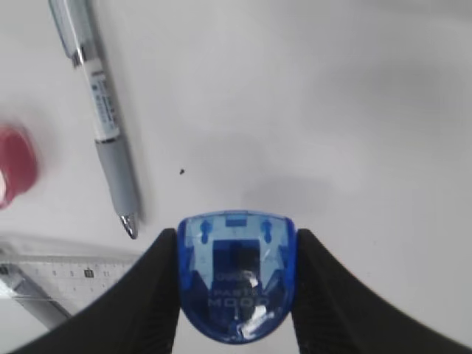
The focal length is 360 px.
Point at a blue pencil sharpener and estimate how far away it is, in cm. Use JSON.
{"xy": [236, 277], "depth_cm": 10.5}
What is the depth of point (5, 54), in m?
0.164
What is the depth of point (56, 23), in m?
0.146
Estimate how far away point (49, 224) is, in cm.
20.3
